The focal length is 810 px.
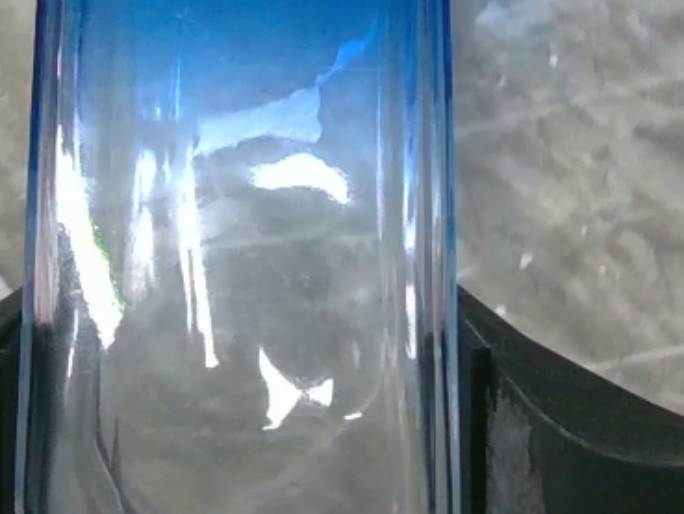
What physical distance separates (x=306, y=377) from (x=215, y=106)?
0.042 metres

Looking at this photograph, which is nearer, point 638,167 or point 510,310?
point 638,167

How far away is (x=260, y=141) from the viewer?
119 millimetres

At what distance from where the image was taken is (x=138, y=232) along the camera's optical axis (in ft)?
0.388

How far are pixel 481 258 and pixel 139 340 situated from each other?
0.146 meters

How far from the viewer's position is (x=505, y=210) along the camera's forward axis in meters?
0.237

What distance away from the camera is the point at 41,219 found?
0.118 m

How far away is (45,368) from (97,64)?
0.150 ft

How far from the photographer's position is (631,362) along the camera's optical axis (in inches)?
9.53

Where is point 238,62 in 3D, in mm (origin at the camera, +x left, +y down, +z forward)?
(16, -29, 118)

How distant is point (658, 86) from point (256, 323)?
14.5 centimetres

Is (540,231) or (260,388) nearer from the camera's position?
(260,388)

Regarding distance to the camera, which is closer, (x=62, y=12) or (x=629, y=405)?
(x=629, y=405)

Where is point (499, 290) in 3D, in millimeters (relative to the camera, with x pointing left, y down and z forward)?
(-47, 9, 247)

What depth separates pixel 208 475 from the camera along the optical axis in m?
0.119

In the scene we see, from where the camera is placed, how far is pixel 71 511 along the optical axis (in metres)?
0.118

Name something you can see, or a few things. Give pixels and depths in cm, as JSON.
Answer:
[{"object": "bottle", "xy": [245, 80], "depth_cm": 11.8}]

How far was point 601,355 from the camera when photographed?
0.801 ft
